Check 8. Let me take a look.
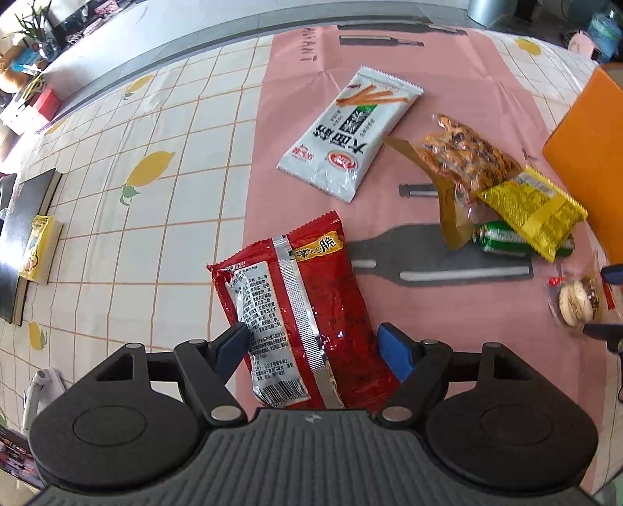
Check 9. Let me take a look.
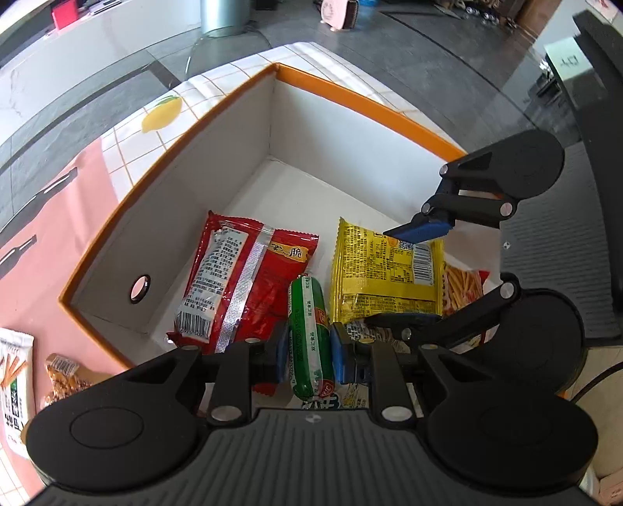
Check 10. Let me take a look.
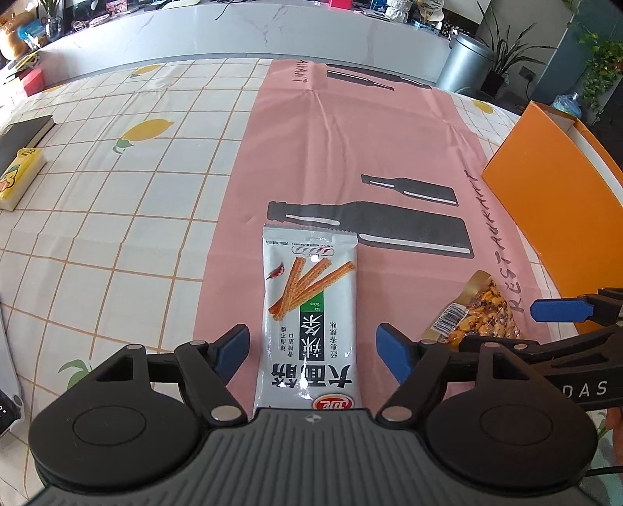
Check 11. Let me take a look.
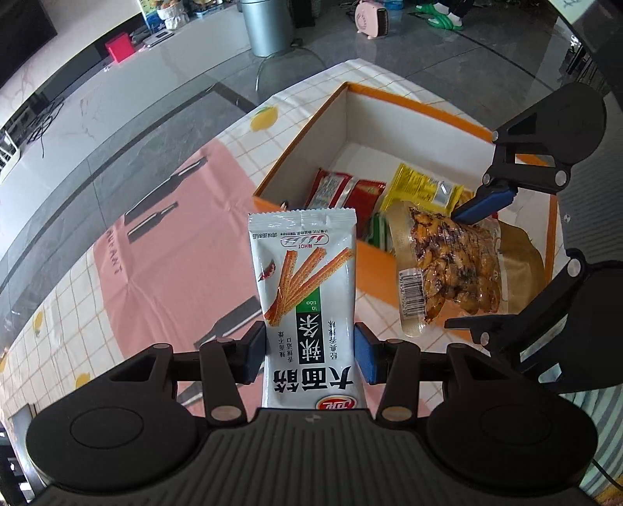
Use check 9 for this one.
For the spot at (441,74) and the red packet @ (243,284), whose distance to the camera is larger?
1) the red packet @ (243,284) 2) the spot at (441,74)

2)

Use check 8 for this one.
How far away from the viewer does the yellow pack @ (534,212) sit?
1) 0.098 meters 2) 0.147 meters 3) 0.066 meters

2)

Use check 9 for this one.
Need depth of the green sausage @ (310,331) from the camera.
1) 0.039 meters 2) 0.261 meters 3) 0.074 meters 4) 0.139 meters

4)

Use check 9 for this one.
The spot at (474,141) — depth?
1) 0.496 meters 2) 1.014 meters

2)

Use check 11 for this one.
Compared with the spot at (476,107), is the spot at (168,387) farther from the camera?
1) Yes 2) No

2)

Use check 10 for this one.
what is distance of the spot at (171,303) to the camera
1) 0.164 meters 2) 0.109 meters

1)

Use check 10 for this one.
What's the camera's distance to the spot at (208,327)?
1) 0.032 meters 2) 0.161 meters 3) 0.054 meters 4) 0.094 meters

2)

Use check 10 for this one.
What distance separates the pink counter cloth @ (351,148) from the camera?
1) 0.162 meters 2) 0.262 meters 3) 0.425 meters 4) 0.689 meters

2)

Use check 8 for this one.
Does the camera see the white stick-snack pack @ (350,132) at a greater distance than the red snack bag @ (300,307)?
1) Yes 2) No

1)

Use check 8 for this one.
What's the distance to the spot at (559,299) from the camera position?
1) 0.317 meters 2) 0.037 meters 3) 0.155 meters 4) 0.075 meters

3)

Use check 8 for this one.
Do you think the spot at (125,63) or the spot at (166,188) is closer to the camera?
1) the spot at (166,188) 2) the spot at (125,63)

1)

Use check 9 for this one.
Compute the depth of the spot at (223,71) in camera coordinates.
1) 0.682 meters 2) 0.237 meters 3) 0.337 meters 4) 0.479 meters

3)

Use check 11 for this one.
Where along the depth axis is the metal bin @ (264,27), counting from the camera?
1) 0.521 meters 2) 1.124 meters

2)

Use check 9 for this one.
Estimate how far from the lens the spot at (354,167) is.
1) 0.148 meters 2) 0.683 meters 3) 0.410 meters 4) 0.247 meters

4)

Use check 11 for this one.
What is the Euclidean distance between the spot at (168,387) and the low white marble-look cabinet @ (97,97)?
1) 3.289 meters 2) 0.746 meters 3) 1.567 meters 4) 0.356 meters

3)

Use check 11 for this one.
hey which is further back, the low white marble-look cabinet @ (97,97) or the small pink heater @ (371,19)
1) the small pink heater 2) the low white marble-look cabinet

1)

